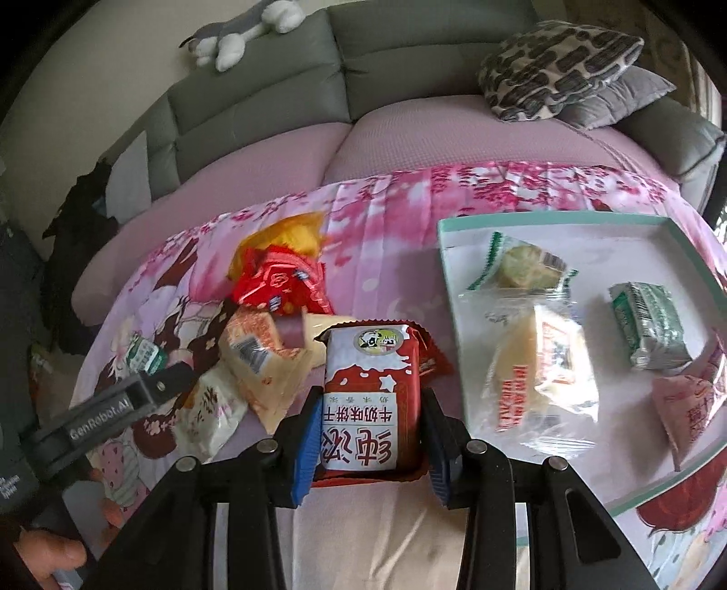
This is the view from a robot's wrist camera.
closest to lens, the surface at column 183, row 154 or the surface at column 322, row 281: surface at column 322, row 281
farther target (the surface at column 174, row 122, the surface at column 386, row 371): surface at column 174, row 122
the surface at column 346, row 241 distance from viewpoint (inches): 10.7
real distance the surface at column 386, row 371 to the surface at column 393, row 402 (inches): 0.5
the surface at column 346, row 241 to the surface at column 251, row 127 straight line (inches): 33.7
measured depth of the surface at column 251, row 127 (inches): 29.3
